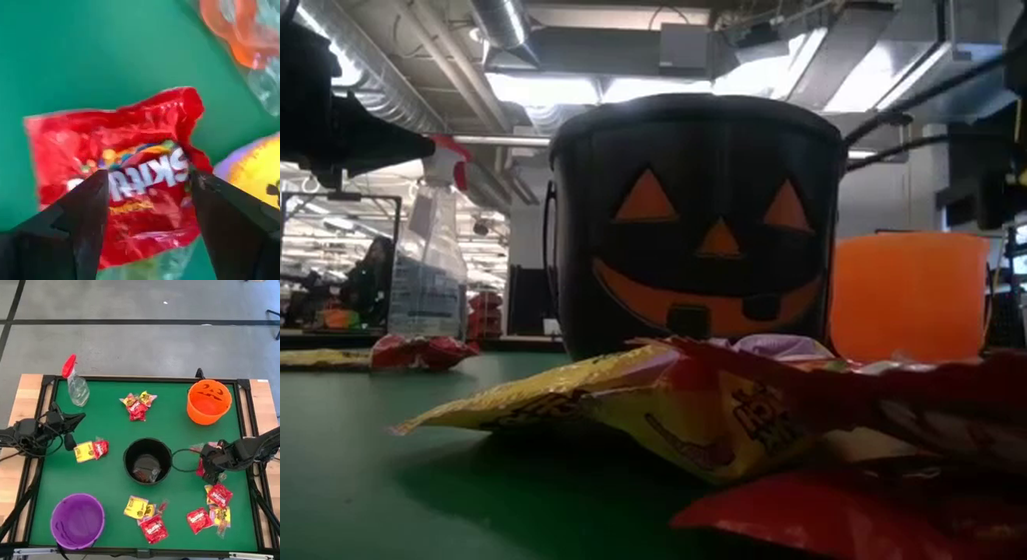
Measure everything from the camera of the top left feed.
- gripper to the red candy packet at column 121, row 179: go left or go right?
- Left.
